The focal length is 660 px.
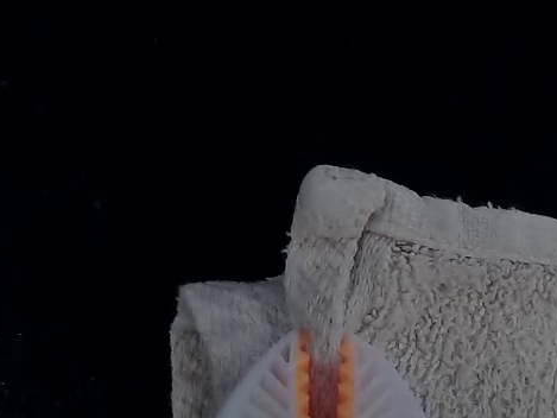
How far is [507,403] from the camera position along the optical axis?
0.133 m

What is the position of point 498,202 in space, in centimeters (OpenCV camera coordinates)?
(5.4, -0.2, 15.5)

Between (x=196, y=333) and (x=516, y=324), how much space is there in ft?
0.232

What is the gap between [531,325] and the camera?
13.9cm

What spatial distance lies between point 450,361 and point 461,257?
0.077 feet

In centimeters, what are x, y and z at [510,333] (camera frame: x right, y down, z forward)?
(5.2, 2.8, 13.8)

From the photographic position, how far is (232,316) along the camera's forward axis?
13.1 centimetres

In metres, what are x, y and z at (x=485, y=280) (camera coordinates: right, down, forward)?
(0.046, 0.016, 0.140)

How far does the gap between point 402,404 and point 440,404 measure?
0.077 feet

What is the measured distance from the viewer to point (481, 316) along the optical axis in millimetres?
138

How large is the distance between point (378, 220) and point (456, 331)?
0.098ft

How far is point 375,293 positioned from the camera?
13.6cm

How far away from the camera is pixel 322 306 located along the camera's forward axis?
13.1 centimetres

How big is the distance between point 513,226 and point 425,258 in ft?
0.078

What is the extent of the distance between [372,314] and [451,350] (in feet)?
0.065

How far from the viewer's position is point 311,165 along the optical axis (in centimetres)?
15.3

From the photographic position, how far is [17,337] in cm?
12.8

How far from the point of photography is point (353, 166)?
0.508ft
